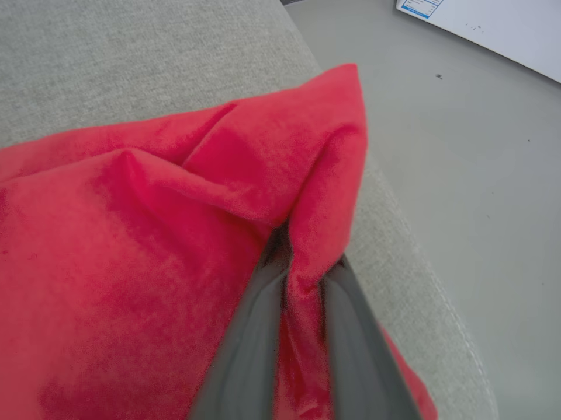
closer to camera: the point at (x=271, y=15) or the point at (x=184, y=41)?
point at (x=184, y=41)

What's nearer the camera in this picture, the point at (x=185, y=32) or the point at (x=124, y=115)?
point at (x=124, y=115)

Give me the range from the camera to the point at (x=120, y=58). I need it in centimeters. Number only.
14.0

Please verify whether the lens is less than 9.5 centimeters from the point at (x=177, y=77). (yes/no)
No

